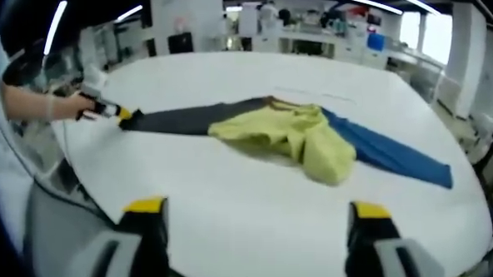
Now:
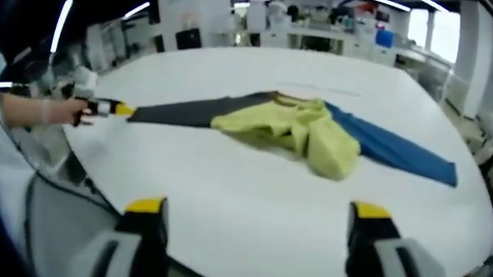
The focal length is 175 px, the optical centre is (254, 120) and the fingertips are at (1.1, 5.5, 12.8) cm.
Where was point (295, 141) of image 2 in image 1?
[291, 148]
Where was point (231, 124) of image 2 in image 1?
[228, 132]
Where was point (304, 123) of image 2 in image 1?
[300, 130]
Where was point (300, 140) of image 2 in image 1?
[296, 147]
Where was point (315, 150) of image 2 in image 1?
[311, 156]
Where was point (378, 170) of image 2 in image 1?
[374, 175]
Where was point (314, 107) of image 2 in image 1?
[310, 113]
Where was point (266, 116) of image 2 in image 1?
[263, 124]
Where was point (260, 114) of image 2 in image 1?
[256, 121]
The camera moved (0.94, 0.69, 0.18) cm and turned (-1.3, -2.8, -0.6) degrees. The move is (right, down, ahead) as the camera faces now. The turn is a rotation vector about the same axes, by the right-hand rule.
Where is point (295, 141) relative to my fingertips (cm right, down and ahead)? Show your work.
Match in image 1: (291, 148)
Lens distortion: small
With the camera's turn undone = (291, 148) rotated by (1.3, 2.8, 0.6) degrees = (300, 145)
Disparity in x = 300 - 295 = 5 px, too small to triangulate
Depth by eye: about 29.5 cm
Right of the camera = (x - centre x) * depth / focal length = (295 - 254) * 29.5 / 175 = 6.9 cm
Down from the camera = (y - centre y) * depth / focal length = (141 - 120) * 29.5 / 175 = 3.5 cm
Offset = (right, down, depth) - fingertips = (6.9, 3.5, 29.5) - (1.1, 5.5, 12.8) = (5.8, -2.0, 16.7) cm
Between the fingers? no
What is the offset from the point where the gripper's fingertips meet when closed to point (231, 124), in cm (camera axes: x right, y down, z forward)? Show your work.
Match in image 1: (228, 132)
Lens distortion: small
With the camera's turn undone = (228, 132) rotated by (1.3, 2.8, 0.6) degrees = (237, 128)
Disparity in x = 237 - 231 = 6 px, too small to triangulate
Depth by eye: about 38.1 cm
Right of the camera = (x - centre x) * depth / focal length = (231 - 254) * 38.1 / 175 = -5.0 cm
Down from the camera = (y - centre y) * depth / focal length = (124 - 120) * 38.1 / 175 = 0.9 cm
Offset = (right, down, depth) - fingertips = (-5.0, 0.9, 38.1) - (1.1, 5.5, 12.8) = (-6.1, -4.6, 25.3) cm
Between the fingers? no
